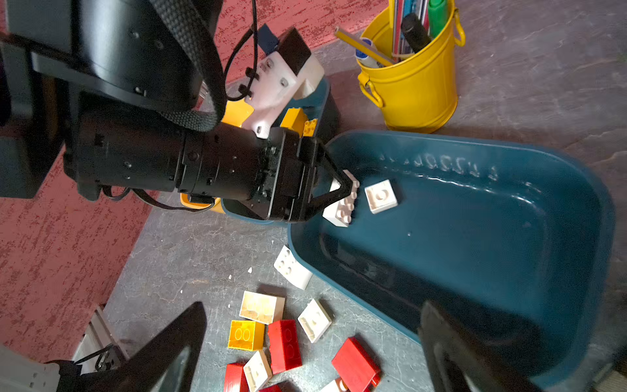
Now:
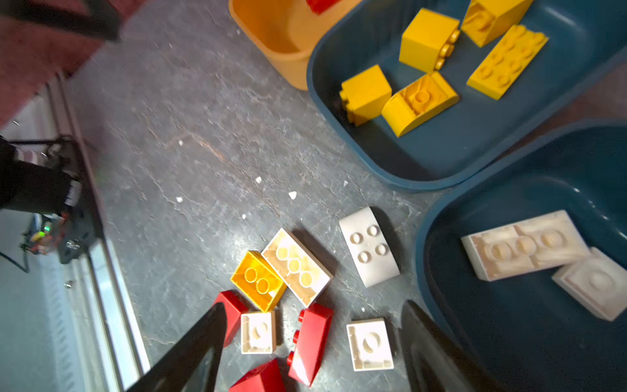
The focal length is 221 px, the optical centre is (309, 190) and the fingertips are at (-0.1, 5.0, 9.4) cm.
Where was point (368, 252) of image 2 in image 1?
[288, 266]
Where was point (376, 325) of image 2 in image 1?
[312, 305]
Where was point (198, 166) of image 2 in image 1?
[195, 297]
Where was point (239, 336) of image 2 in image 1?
[251, 390]
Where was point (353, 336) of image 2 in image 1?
[305, 323]
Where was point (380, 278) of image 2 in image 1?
[307, 278]
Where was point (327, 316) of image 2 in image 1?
[292, 325]
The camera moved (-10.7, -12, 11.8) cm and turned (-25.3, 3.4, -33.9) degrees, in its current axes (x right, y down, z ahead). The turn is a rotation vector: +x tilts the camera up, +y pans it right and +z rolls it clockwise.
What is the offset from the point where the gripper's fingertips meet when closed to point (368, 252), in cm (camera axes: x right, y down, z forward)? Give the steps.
Same point in image 1: (288, 266)
Lens distortion: small
With the camera's turn undone = (288, 266) rotated by (25.3, -3.4, 33.9) degrees = (266, 144)
Shift in y = 144 - 252 = -108 px
Pixels from centre = 144 - 190 = -46 px
Depth = (focal length * move down - pixels from centre * move ahead) / shift = (221 * (-12) - (-46) * 11.8) / (-108) = (-2652 - (-542.8)) / (-108) = -2109.2 / (-108) = 19.5 cm
Right of the camera: about 5.2 cm
Down from the camera: about 5.1 cm
Offset = (right, down, depth) - fingertips = (5.2, 5.1, 19.5) - (-0.1, 5.0, 9.4) = (5.3, 0.1, 10.1) cm
Is that point where the fingertips would close? no
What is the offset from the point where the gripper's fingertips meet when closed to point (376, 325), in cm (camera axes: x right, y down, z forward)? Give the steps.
Same point in image 1: (312, 305)
Lens distortion: small
With the camera's turn undone = (312, 305) rotated by (25.3, -3.4, 33.9) degrees = (268, 185)
Shift in y = 185 - 325 = -140 px
Pixels from centre = 185 - 190 = -5 px
Depth = (focal length * move down - pixels from centre * move ahead) / shift = (221 * (-12) - (-5) * 11.8) / (-140) = (-2652 - (-59)) / (-140) = -2593 / (-140) = 18.5 cm
Right of the camera: about 5.6 cm
Down from the camera: about 10.7 cm
Offset = (right, down, depth) - fingertips = (5.6, 10.7, 18.5) - (-0.1, 5.0, 9.4) = (5.7, 5.7, 9.1) cm
Is that point where the fingertips would close? no
